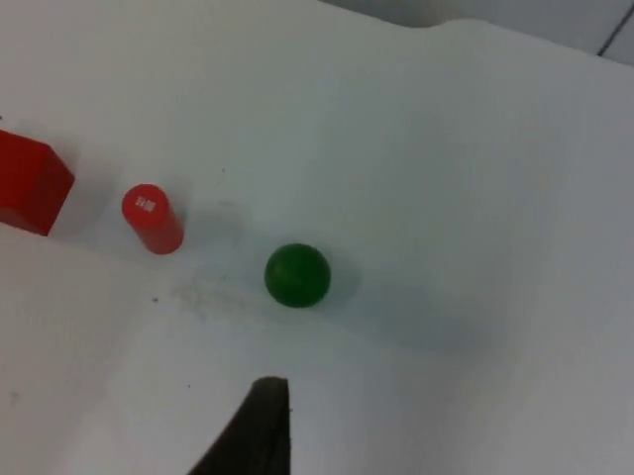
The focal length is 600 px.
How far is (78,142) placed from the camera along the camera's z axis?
0.453 metres

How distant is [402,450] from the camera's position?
0.393m

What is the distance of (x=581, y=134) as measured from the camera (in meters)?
0.479

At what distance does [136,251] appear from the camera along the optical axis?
0.427m

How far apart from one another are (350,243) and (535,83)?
0.208 meters

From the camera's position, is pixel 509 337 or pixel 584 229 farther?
pixel 584 229

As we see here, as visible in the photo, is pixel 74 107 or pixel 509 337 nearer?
pixel 509 337

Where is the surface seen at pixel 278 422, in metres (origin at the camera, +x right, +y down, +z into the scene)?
(-0.006, 0.026, 0.094)

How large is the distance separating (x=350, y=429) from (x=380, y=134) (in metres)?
0.224

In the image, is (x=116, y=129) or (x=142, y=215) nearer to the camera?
(x=142, y=215)

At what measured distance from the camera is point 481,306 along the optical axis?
429 mm

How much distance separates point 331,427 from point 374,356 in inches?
2.17

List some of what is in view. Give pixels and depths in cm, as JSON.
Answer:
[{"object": "ball", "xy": [297, 276], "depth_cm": 39.0}, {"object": "cube", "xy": [30, 183], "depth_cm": 38.7}]

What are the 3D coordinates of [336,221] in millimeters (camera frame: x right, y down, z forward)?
(15, -25, 444)

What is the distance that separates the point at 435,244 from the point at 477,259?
0.032 meters

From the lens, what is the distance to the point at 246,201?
445mm

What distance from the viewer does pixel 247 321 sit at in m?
0.415

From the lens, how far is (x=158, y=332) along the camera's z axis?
1.345 feet
